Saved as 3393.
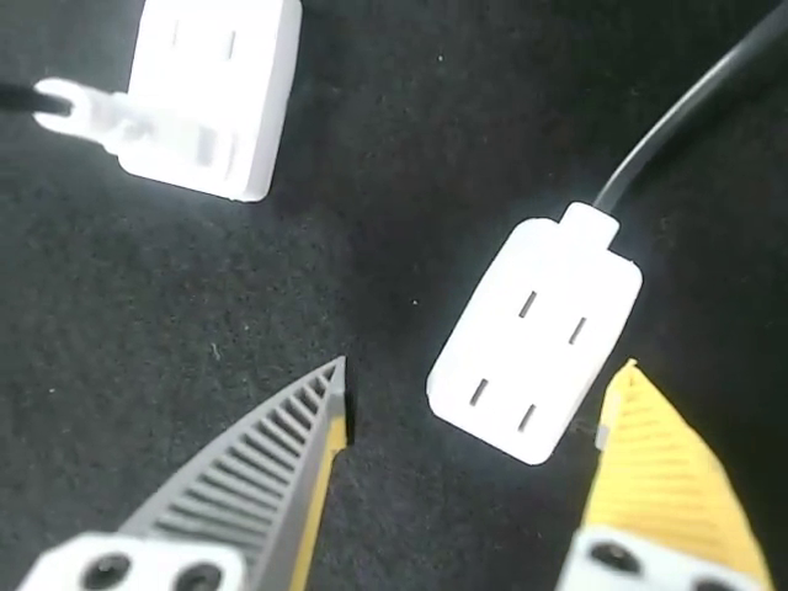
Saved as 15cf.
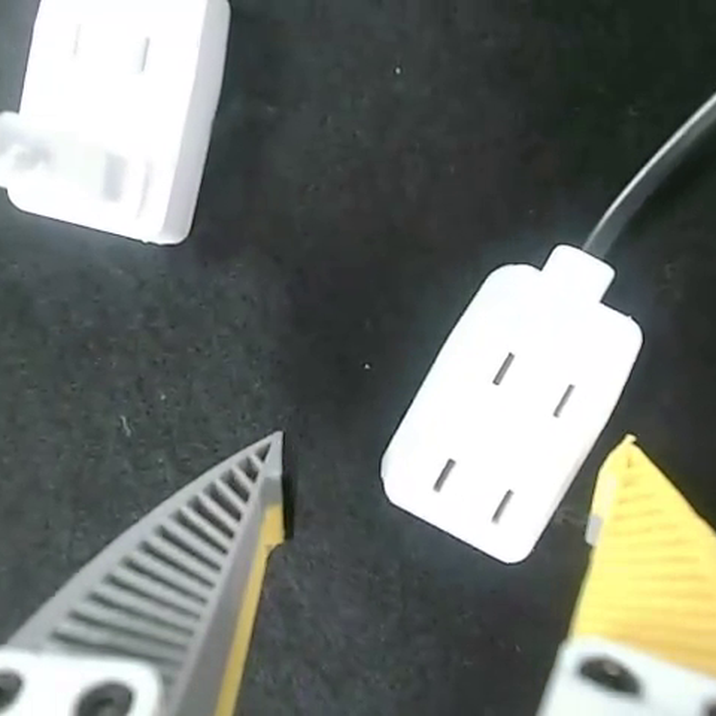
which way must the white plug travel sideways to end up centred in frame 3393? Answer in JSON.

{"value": "left"}

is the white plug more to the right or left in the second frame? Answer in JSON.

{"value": "right"}

